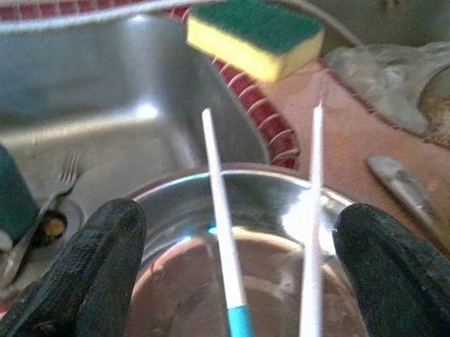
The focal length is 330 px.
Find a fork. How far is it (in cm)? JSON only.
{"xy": [69, 175], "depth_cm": 40.0}
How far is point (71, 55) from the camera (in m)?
0.359
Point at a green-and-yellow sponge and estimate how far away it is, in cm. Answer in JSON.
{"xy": [267, 40], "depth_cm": 24.5}
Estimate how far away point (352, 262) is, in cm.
9.1
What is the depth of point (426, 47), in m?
0.459
